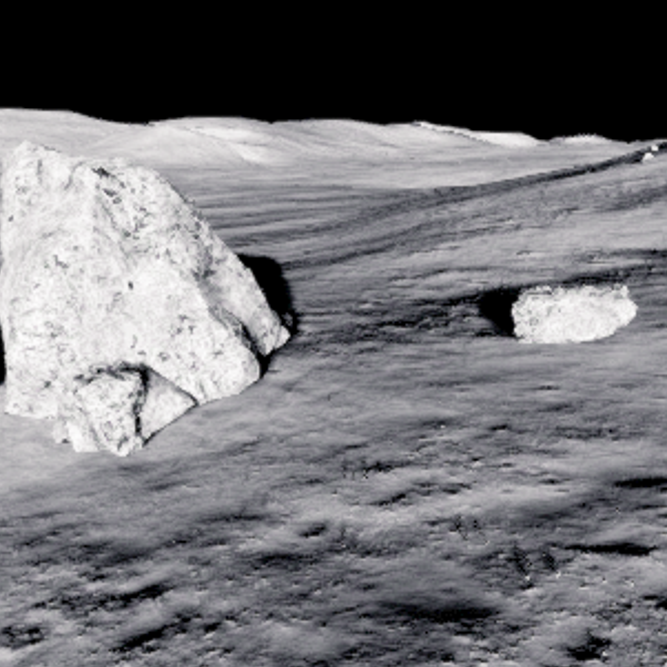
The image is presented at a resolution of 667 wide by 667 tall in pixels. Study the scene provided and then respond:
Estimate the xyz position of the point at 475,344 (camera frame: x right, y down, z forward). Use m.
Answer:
(3.45, 0.35, 17.67)

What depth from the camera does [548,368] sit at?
1512 centimetres

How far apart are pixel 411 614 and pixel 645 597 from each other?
2.44 meters

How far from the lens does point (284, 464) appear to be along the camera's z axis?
12196 millimetres

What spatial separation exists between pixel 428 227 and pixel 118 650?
36.7 m

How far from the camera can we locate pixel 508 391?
45.8ft

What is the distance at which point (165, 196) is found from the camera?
16.2 metres

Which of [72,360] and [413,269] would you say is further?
[413,269]

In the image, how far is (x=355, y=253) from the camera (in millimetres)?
37298

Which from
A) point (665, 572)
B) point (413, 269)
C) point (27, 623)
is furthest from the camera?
point (413, 269)

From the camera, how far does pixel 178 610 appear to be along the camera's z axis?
822 cm

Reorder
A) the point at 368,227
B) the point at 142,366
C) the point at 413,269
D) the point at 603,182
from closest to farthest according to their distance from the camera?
1. the point at 142,366
2. the point at 413,269
3. the point at 603,182
4. the point at 368,227

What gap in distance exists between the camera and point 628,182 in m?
44.3

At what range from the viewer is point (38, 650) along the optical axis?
806 centimetres

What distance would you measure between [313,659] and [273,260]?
36252 millimetres

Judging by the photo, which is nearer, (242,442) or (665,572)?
(665,572)

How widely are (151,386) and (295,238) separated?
41504 millimetres

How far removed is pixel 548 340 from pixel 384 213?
46.9 meters

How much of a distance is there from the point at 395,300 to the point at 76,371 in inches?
471

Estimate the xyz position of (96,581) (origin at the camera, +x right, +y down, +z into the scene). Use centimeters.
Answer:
(-327, 342, 929)

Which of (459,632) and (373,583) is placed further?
(373,583)

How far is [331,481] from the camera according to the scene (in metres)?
11.1

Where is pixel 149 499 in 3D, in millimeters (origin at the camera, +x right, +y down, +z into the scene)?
(-3161, 2867, 11764)
